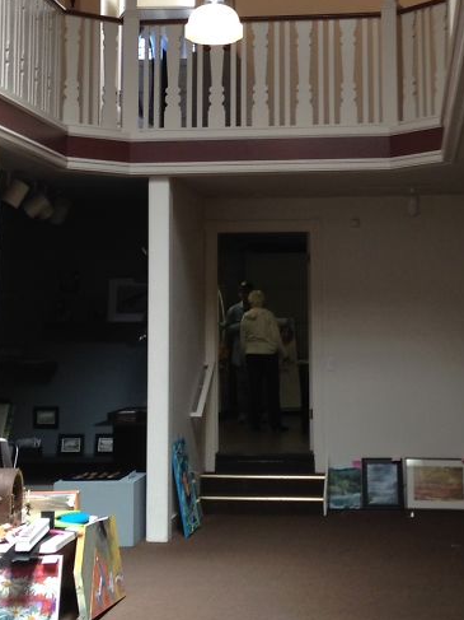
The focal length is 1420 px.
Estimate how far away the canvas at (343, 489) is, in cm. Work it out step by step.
Endpoints: (343, 466), (343, 512)
Real size ≈ 42.5 cm
Size in pixels = 512 - 466 = 46 px
Distance = focal length * real size / size in pixels = 1420 * 42.5 / 46 = 1312.0 cm
